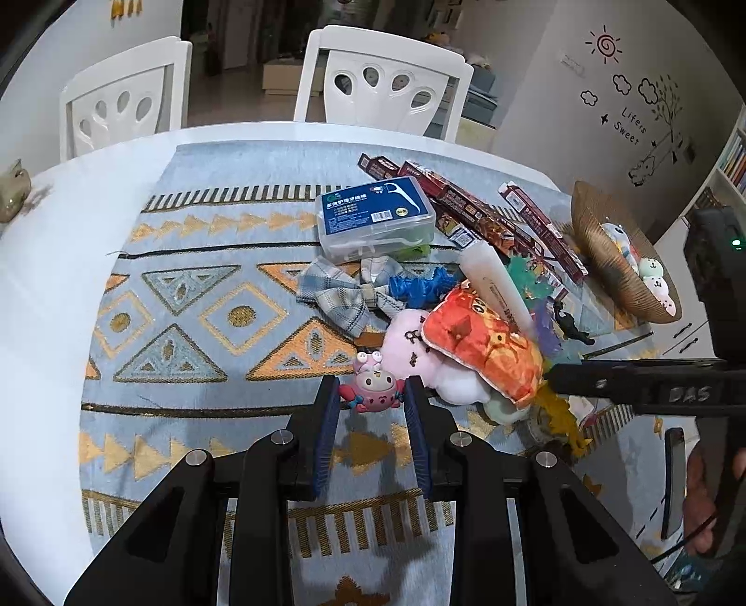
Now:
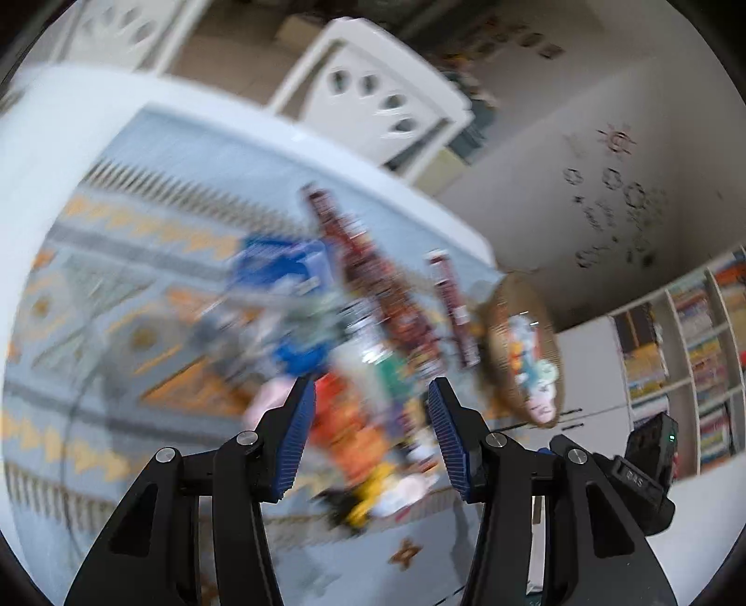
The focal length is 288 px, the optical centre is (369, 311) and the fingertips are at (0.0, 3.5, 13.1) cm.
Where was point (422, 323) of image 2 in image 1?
[523, 238]
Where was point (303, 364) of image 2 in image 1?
[423, 295]
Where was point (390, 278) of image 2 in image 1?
[475, 201]
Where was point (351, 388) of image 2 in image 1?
[484, 293]
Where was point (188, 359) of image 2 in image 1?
[296, 323]
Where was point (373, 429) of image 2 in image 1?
[523, 337]
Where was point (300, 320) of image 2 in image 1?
[405, 259]
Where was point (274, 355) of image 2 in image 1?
[390, 293]
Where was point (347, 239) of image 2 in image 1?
[422, 178]
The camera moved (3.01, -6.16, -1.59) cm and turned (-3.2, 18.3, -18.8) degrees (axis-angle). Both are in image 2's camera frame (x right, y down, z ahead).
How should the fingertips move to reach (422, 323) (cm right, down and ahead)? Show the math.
Same point in image 1: (523, 238)
Lens distortion: significant, but it mostly cancels in the depth
With the camera's turn undone = (523, 238) rotated by (3.2, -18.3, 18.8) degrees = (437, 264)
Parallax in y = 264 - 323 = -59 px
Pixels from centre = 264 - 311 = -47 px
Depth = (focal length * move down - pixels from centre * move ahead) / parallax = (288 * (-6.16) - (-47) * (-1.59)) / (-59) = (-1774.08 - 74.73) / (-59) = -1848.81 / (-59) = 31.3 cm
Right of the camera = (x - centre x) * depth / focal length = (422 - 369) * 31.3 / 288 = 5.8 cm
Down from the camera = (y - centre y) * depth / focal length = (323 - 311) * 31.3 / 288 = 1.3 cm
From the fingertips = (right, down, depth) - fingertips = (5.8, 1.3, 31.3) - (0.0, 3.5, 13.1) = (5.8, -2.2, 18.2) cm
Would the fingertips close on that exact spot? no
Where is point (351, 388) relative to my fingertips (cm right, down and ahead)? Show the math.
Same point in image 1: (484, 293)
Lens distortion: small
With the camera's turn undone = (484, 293) rotated by (3.2, -18.3, 18.8) degrees = (390, 300)
Parallax in y = 300 - 388 = -88 px
Pixels from centre = 300 - 311 = -11 px
Depth = (focal length * move down - pixels from centre * move ahead) / parallax = (288 * (-6.16) - (-11) * (-1.59)) / (-88) = (-1774.08 - 17.49) / (-88) = -1791.57 / (-88) = 20.4 cm
Right of the camera = (x - centre x) * depth / focal length = (351 - 369) * 20.4 / 288 = -1.3 cm
Down from the camera = (y - centre y) * depth / focal length = (388 - 311) * 20.4 / 288 = 5.5 cm
From the fingertips = (right, down, depth) - fingertips = (-1.3, 5.5, 20.4) - (0.0, 3.5, 13.1) = (-1.3, 2.0, 7.3) cm
Would the fingertips close on that exact spot? no
